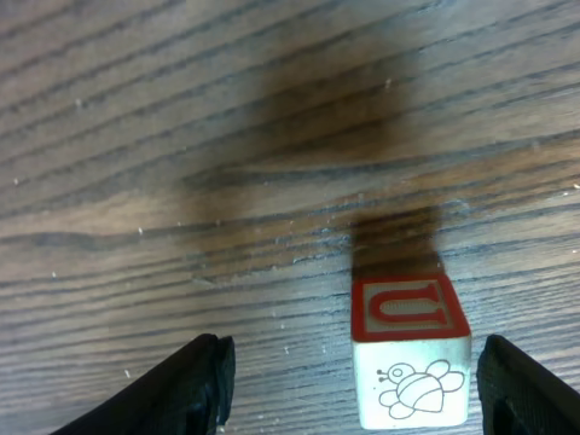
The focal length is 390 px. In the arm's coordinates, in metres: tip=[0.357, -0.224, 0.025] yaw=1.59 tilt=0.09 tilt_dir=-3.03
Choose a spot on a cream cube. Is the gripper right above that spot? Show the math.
Cream cube: at (409, 322)
Where the gripper would land: (339, 324)
Offset right in the picture ≈ 0.018 m
Offset up in the picture ≈ 0.005 m
Picture right, in the arm's axes = (cos(yaw), sin(yaw)) = (cos(1.59), sin(1.59)) = (-0.019, 1.000)
Picture up, in the arm's axes = (-sin(yaw), cos(yaw)) = (-1.000, -0.019)
Move = offset right × picture right + offset up × picture up = 0.018 × (-0.019, 1.000) + 0.005 × (-1.000, -0.019) = (-0.005, 0.018) m
Target = tip + move = (0.357, -0.224) + (-0.005, 0.018) = (0.352, -0.206) m
Distance to move = √((-0.005)² + 0.018²) = 0.019 m
Lined up (within 0.02 m)? 0.019 < 0.02, so yes
